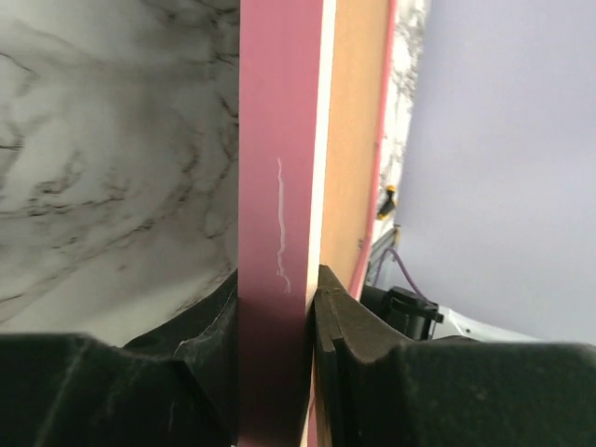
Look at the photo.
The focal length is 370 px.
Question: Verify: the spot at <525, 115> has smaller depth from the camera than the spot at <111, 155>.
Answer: no

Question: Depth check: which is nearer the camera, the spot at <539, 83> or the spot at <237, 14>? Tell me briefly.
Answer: Going with the spot at <237, 14>.

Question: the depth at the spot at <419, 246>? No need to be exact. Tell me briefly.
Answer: About 84 centimetres from the camera.

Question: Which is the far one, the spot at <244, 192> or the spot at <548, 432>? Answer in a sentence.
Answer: The more distant is the spot at <244, 192>.

